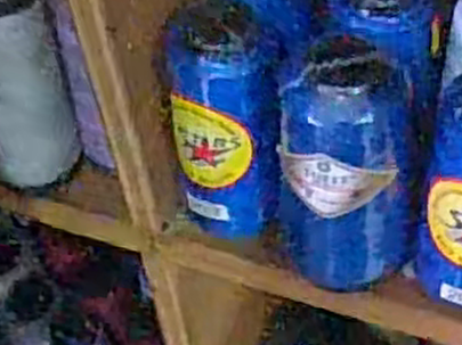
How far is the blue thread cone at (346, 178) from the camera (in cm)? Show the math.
Opposite edges: (346, 33), (346, 290)
Physical span ~ 10.9 cm
Span in pixels = 290 - 33 = 257 px
Focal length ~ 910 px
Distance from the camera = focal length * physical span / span in pixels = 910 * 10.9 / 257 = 38.6 cm
